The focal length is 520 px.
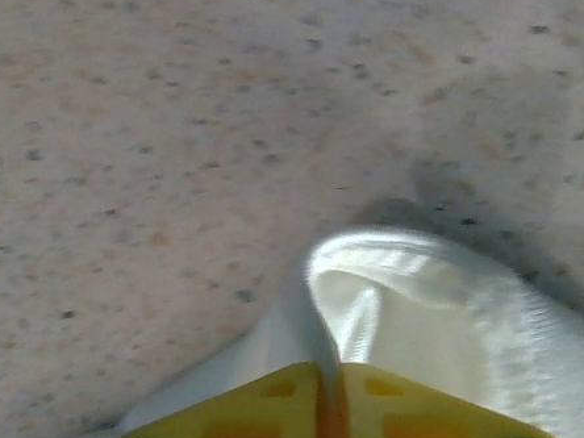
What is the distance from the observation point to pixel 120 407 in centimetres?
15.2

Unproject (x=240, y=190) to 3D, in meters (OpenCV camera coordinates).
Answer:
(-0.013, -0.007, 0.128)

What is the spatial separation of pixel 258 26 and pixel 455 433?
0.094m

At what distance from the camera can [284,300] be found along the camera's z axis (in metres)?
0.127

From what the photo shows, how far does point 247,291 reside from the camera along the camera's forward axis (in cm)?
13.1

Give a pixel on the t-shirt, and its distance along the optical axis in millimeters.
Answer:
(453, 311), 109 millimeters

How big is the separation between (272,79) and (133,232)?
5.6cm

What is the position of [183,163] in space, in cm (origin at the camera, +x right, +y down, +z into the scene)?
(-2.7, -1.4, 13.2)

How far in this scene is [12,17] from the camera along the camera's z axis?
143 millimetres

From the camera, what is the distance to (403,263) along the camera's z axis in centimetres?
11.1

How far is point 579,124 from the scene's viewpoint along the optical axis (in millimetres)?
99

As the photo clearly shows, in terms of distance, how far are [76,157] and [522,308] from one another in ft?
0.389

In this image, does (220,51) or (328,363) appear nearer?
(328,363)

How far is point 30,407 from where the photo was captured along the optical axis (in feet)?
0.540

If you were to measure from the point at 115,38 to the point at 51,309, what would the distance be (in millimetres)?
80

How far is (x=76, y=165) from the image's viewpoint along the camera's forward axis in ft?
0.471

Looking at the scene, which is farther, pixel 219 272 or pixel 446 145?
pixel 219 272

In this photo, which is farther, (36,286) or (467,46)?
(36,286)
